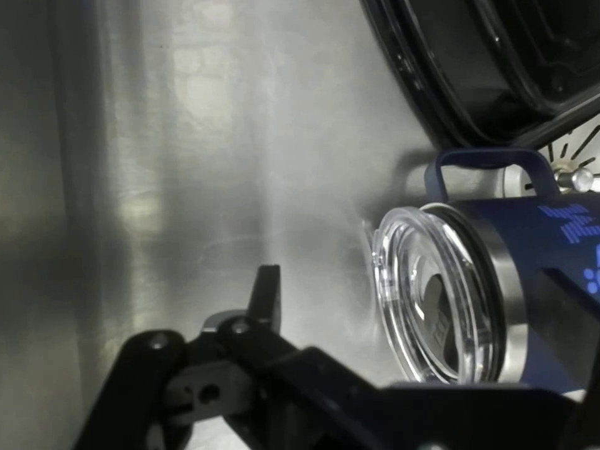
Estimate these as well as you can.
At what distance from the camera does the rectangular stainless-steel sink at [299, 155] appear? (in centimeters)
about 22.4 centimeters
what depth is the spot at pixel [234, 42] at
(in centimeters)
about 21.4 centimeters
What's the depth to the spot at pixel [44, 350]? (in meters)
about 0.207 meters
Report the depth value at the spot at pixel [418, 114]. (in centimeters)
about 23.3 centimeters
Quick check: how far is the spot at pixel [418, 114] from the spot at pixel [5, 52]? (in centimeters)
about 18.5 centimeters
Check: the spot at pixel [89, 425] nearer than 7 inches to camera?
yep
